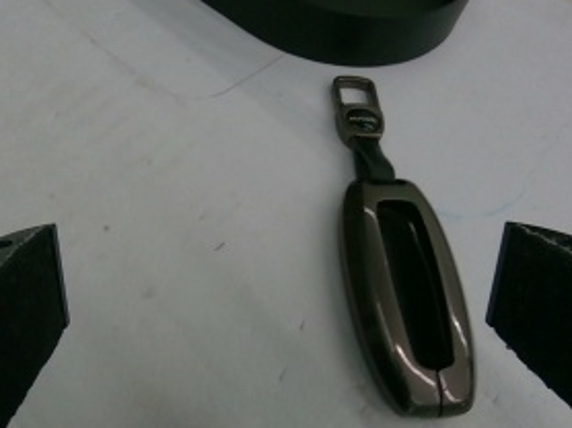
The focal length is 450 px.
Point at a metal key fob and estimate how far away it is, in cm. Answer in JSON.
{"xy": [408, 311], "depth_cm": 14.7}
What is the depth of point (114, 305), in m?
0.156
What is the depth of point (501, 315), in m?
0.091
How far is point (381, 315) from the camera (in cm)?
14.6
